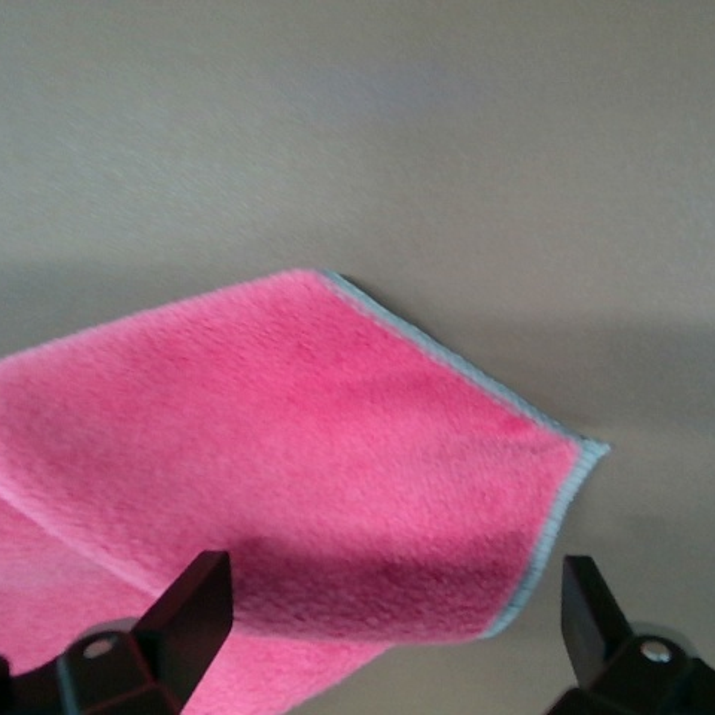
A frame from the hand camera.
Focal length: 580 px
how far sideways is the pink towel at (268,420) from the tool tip 4.0cm to the left
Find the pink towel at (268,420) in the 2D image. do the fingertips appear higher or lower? lower
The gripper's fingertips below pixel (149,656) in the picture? no
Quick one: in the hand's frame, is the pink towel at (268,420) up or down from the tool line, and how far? 4.0cm up
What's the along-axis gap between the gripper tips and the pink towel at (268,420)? 1.4cm
